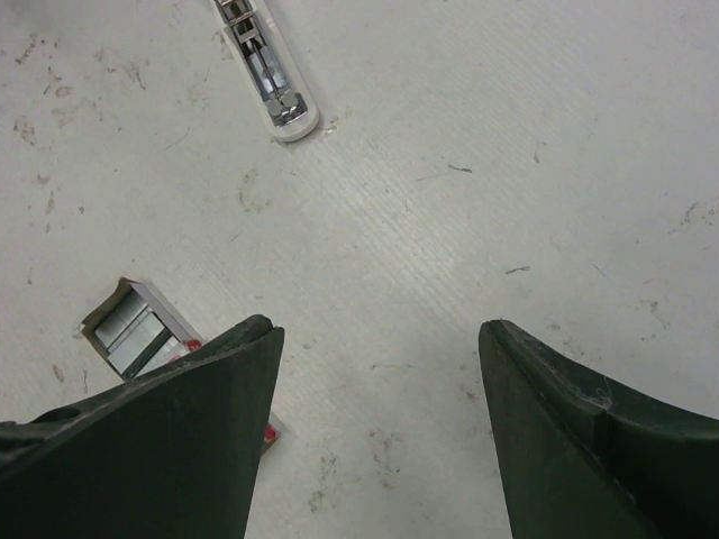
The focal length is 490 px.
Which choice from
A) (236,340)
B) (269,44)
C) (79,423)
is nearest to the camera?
(79,423)

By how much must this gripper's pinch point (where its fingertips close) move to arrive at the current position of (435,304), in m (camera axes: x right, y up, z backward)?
(0.033, 0.000, -0.096)

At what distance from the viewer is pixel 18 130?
30.4 centimetres

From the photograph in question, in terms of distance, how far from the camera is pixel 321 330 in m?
0.254

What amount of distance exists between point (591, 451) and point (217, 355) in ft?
0.246

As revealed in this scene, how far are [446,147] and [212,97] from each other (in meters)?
0.137

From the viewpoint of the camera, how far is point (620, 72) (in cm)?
24.5

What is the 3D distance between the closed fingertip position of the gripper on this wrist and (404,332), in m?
0.099

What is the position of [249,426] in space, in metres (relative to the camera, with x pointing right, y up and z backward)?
(-0.027, -0.038, -0.121)

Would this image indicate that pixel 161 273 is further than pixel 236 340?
Yes

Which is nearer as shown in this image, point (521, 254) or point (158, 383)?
point (158, 383)

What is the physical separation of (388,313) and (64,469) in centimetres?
20.1

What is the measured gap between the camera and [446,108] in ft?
0.848

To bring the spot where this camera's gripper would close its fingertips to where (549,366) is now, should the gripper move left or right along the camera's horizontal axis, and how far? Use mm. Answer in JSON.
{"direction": "right", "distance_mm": 34}

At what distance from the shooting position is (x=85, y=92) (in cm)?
29.9

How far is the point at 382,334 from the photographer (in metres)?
0.248

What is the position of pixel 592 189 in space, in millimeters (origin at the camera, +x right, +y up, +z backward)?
(118, 41, -239)

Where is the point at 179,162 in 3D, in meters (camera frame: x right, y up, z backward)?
(-0.102, 0.061, -0.282)

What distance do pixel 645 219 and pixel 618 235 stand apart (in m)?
0.015

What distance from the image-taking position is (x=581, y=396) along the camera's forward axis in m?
0.082

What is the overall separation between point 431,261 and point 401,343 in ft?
0.146

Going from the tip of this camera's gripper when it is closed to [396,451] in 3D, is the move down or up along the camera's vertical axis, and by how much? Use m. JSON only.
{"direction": "down", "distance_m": 0.072}

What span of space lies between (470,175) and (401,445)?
5.54 inches

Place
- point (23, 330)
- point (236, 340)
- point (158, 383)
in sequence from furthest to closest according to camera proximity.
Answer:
1. point (23, 330)
2. point (236, 340)
3. point (158, 383)

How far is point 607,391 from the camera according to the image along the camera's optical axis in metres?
0.085

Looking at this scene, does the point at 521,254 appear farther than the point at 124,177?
No

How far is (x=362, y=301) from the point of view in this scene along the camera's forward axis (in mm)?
252
